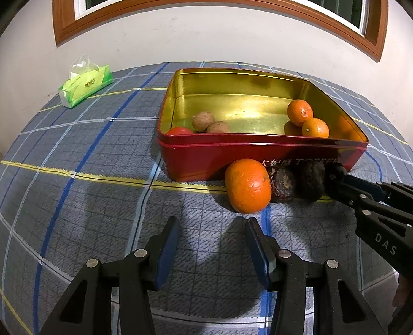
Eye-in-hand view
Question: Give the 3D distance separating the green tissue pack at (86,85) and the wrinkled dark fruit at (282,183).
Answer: It comes to 434 mm.

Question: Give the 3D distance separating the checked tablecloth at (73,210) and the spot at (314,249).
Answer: It comes to 227 mm.

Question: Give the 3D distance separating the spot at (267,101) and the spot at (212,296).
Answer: It comes to 283 mm.

